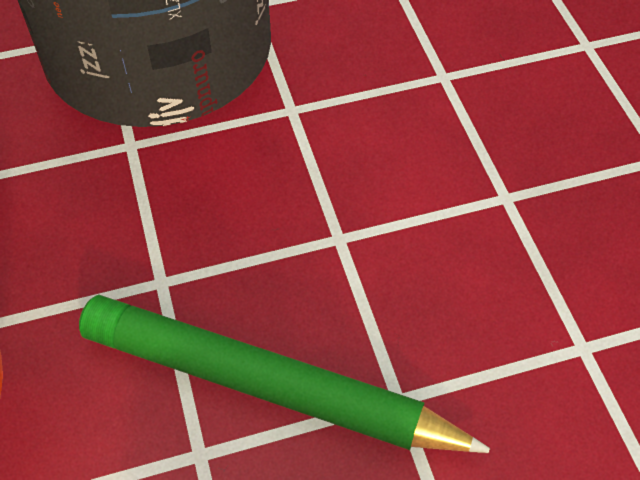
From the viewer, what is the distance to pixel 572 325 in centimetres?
23.3

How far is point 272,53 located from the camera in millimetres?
291

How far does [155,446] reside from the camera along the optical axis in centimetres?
21.5

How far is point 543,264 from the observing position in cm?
24.4

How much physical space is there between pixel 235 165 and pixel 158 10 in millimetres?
54

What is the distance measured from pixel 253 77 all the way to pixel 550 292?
0.112 meters

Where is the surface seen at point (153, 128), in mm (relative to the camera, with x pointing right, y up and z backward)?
(-52, 35, -273)

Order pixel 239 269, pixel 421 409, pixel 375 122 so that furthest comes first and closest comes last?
pixel 375 122 → pixel 239 269 → pixel 421 409

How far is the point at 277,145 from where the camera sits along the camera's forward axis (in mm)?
269

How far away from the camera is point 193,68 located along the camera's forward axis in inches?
9.87

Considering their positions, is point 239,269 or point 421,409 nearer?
point 421,409

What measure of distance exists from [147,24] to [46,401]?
102 mm

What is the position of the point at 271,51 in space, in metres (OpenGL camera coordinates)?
(-0.016, 0.063, -0.292)

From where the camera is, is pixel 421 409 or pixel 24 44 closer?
pixel 421 409

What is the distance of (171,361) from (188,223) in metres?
0.049

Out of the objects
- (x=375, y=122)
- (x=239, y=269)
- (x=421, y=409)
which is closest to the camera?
(x=421, y=409)

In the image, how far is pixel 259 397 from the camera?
21.6 centimetres

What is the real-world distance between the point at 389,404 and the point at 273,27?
0.148 m

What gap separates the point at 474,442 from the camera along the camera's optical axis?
0.680 ft

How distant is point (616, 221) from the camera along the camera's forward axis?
0.829 ft

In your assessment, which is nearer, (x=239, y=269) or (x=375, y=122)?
(x=239, y=269)

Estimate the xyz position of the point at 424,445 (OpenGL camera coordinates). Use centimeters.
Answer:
(2.5, -4.9, -20.8)
